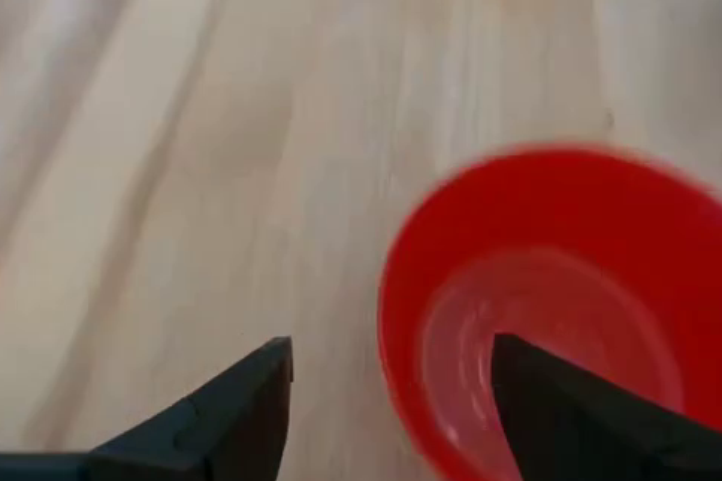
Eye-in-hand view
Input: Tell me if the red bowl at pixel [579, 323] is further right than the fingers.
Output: Yep
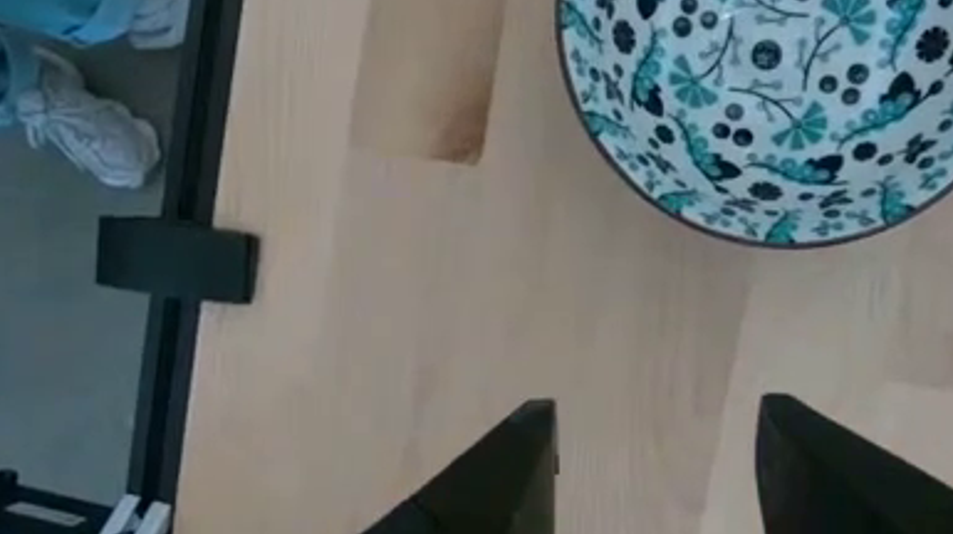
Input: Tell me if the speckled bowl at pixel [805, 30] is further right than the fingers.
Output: Yep
